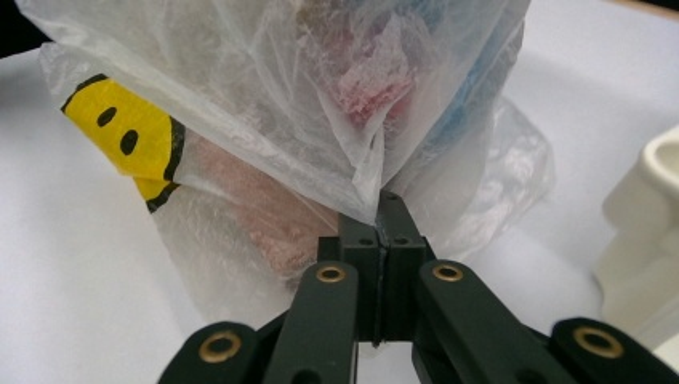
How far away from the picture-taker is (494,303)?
61 millimetres

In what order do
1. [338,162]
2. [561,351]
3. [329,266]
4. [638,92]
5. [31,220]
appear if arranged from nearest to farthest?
[561,351] → [329,266] → [338,162] → [31,220] → [638,92]

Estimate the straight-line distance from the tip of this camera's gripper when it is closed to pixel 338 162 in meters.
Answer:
0.025

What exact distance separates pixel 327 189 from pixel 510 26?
0.104 meters

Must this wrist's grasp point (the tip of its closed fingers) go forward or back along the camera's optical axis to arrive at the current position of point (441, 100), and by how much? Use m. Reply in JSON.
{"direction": "forward", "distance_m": 0.020}

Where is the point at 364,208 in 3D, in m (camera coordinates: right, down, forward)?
(0.007, 0.005, 0.103)

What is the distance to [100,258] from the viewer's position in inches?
7.18

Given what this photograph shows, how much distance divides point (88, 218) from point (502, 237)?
228 mm

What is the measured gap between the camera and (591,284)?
0.154 m

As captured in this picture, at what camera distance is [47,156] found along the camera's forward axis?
23.9 centimetres

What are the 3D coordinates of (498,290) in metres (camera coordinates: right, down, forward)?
(0.072, 0.044, 0.155)

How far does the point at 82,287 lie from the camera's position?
172 mm

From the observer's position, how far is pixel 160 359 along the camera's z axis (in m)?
0.147

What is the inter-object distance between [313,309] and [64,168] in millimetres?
248

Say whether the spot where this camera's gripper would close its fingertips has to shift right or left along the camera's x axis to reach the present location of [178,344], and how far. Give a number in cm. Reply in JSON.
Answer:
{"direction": "left", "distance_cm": 7.9}

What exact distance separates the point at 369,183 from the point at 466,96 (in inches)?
2.61

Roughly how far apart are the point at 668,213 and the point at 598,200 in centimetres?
10.6

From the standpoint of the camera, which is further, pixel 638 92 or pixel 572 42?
pixel 572 42

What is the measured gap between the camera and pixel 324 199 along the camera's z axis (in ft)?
0.359

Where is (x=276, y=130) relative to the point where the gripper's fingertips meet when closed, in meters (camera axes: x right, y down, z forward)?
(-0.033, -0.030, 0.022)

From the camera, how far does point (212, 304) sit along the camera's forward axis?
0.534ft

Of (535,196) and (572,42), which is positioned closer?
(535,196)

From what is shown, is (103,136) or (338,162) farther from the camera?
(103,136)

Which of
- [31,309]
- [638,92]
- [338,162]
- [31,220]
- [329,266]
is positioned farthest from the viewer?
[638,92]

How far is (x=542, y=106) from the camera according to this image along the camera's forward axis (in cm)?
23.4

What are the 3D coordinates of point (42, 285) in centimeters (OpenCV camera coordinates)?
(-15.0, 4.7, 17.4)

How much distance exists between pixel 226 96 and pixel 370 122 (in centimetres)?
6.0
